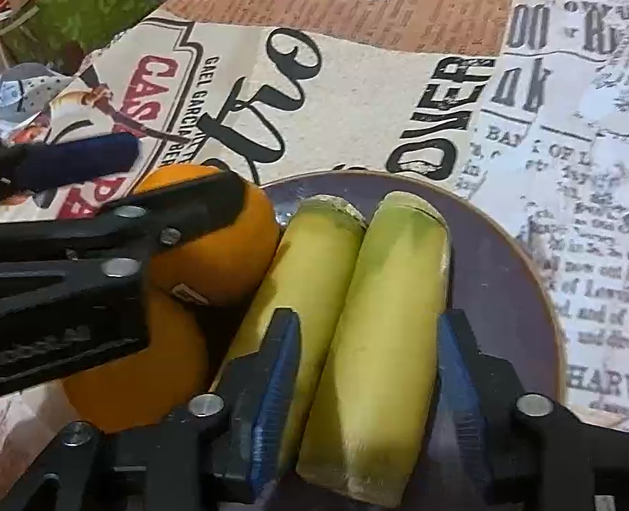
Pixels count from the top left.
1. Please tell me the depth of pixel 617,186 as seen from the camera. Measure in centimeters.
19.0 cm
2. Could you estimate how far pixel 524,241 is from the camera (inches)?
7.4 in
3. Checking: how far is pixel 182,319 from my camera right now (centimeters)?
16.4 cm
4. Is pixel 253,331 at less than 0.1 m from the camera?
no
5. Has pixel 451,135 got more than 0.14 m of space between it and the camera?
yes
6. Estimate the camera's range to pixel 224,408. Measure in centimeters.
8.1 cm
